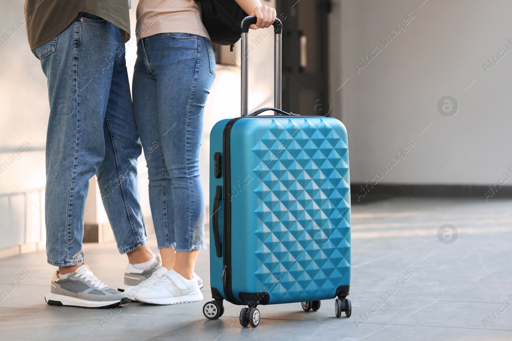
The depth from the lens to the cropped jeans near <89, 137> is 2.93 metres.
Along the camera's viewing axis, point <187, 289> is 3.01 metres out.
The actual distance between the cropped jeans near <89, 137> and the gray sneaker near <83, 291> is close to 0.54 metres.
